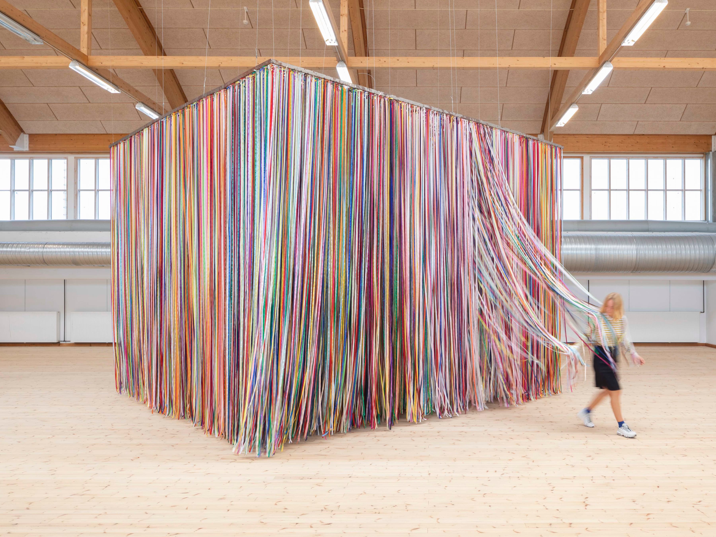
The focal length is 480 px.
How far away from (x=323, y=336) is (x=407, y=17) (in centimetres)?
500

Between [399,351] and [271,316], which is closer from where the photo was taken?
[271,316]

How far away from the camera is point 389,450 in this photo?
9.20 feet

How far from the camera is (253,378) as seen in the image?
8.64ft

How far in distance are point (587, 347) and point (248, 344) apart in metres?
2.14

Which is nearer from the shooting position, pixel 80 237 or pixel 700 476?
pixel 700 476

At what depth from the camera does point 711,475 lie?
2415 mm

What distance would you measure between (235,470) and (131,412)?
155 cm

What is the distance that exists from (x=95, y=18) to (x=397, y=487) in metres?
6.83

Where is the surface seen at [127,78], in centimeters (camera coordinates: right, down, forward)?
(-332, -274, 704)

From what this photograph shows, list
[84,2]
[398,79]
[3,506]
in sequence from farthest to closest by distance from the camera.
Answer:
[398,79] > [84,2] > [3,506]

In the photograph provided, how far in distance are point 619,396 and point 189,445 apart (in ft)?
8.78

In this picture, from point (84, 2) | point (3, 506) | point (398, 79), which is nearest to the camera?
point (3, 506)

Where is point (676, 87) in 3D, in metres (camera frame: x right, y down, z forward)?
(4.47, -2.54, 6.78)

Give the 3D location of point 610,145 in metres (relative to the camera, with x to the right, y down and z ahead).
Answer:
(3.91, -1.90, 7.47)

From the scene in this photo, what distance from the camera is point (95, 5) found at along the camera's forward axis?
6.20m

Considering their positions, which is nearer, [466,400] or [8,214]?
[466,400]

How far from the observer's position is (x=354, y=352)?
3.03 metres

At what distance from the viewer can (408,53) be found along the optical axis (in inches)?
261

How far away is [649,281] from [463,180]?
526cm

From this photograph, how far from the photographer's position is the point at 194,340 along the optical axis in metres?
3.12

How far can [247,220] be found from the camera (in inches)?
106

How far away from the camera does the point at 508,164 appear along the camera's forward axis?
3896 millimetres
